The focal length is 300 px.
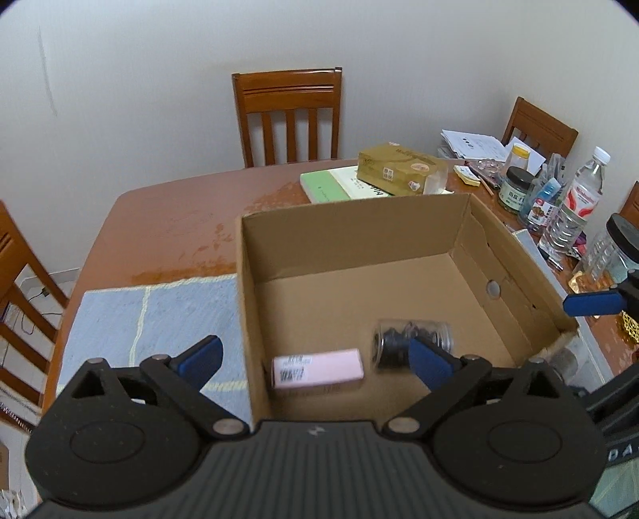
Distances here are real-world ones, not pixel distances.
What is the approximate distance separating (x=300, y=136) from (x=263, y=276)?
854mm

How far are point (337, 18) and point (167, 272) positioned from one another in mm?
991

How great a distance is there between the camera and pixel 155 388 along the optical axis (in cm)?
7.7

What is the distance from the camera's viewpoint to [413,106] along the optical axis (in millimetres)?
1048

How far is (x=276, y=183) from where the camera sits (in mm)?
534

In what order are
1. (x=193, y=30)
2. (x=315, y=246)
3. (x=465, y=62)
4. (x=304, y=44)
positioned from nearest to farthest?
(x=315, y=246) < (x=193, y=30) < (x=304, y=44) < (x=465, y=62)

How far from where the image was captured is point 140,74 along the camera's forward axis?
0.739 m

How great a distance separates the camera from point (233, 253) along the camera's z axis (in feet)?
1.328

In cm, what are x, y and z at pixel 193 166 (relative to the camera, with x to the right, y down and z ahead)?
(-48.4, -40.1, 105.7)

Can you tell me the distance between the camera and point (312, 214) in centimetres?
30.6

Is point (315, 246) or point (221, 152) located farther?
point (221, 152)

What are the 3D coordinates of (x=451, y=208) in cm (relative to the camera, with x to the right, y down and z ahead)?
(16.9, -7.4, 34.1)

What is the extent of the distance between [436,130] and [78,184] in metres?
1.591

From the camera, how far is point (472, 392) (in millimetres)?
77

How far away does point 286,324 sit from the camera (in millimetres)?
322

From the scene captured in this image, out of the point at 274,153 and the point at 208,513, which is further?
the point at 274,153

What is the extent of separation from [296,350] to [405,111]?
112.4 centimetres
